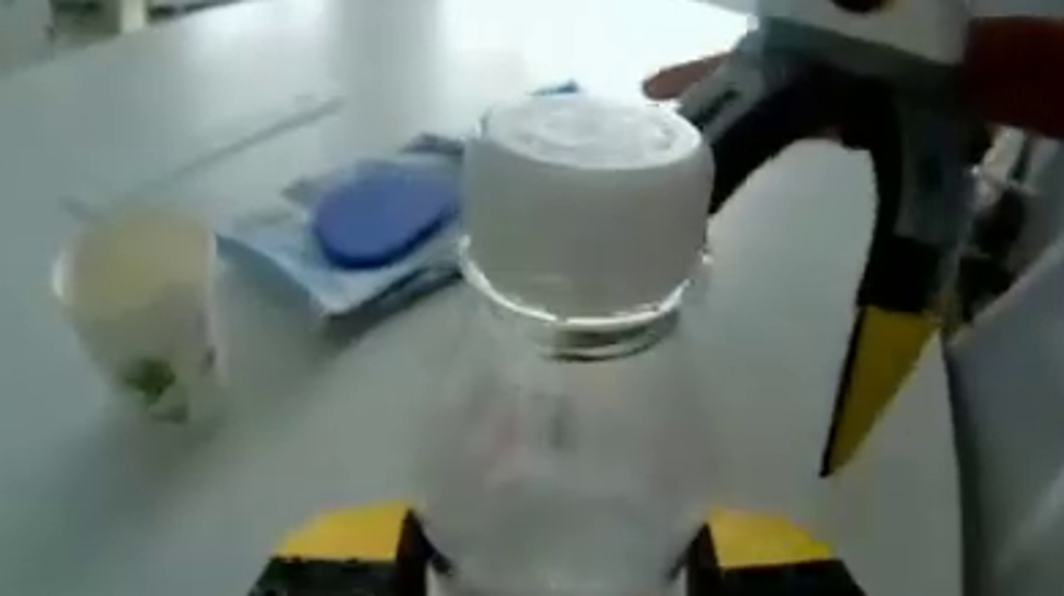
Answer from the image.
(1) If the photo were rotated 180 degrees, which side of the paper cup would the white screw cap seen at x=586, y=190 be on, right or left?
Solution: left
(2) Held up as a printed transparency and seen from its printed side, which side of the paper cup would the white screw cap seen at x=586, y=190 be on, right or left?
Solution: right
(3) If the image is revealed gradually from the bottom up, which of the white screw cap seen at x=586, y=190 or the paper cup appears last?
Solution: the white screw cap
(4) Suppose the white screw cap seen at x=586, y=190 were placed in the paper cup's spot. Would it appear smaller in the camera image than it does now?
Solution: yes
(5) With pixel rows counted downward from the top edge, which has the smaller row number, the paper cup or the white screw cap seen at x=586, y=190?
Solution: the white screw cap
